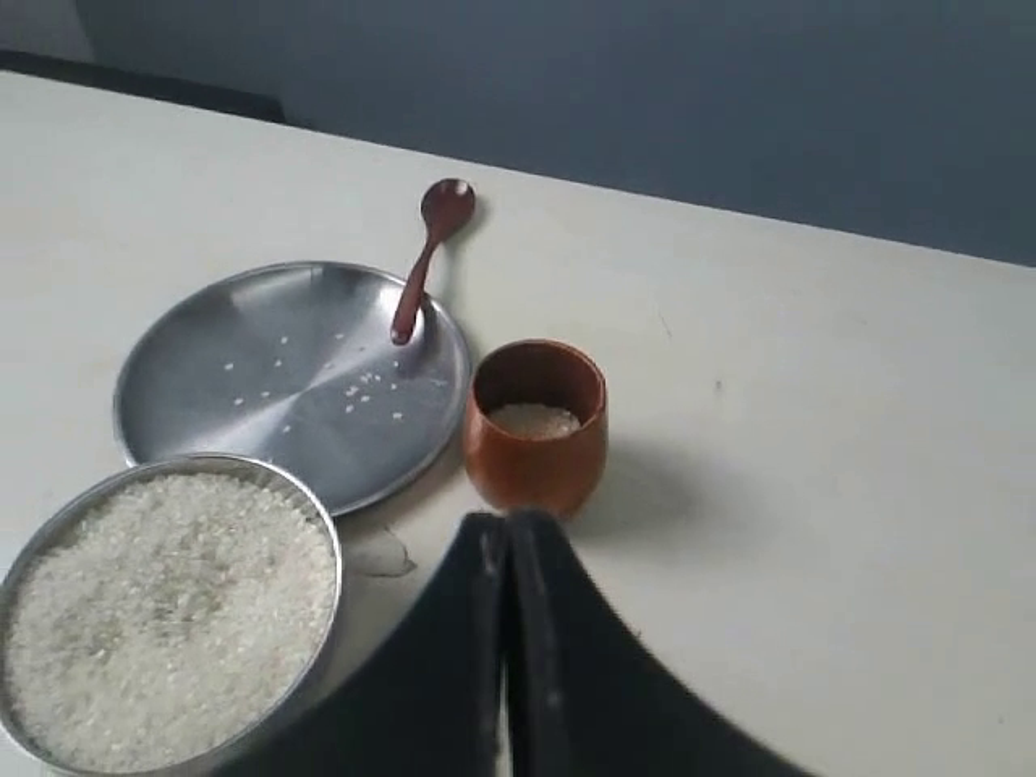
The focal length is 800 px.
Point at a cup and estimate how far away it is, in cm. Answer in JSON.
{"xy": [534, 452], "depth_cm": 36.1}
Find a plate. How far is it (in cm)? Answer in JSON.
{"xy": [196, 390], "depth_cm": 46.9}
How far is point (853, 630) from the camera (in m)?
0.383
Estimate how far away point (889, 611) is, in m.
0.390
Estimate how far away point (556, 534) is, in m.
0.107
